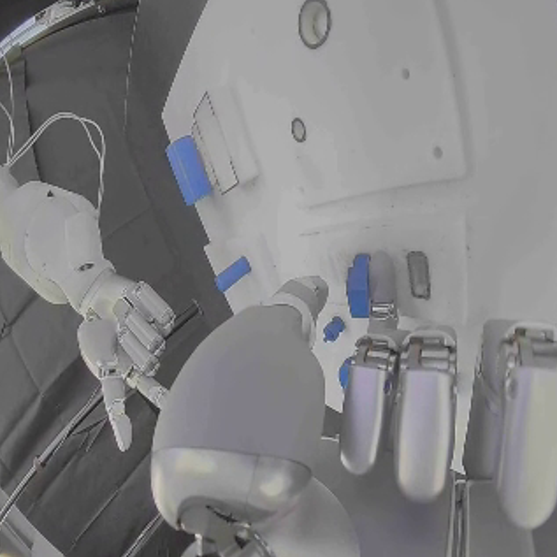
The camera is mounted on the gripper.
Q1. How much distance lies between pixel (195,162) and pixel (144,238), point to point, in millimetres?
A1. I get 962 millimetres.

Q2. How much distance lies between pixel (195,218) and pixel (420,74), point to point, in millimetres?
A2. I get 356 millimetres.

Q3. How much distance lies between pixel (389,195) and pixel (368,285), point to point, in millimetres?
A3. I get 41 millimetres.

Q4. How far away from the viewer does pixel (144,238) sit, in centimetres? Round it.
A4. Estimated at 105 centimetres.

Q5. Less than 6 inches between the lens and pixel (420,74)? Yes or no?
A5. Yes

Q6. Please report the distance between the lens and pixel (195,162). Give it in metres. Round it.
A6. I'd estimate 0.25 metres.

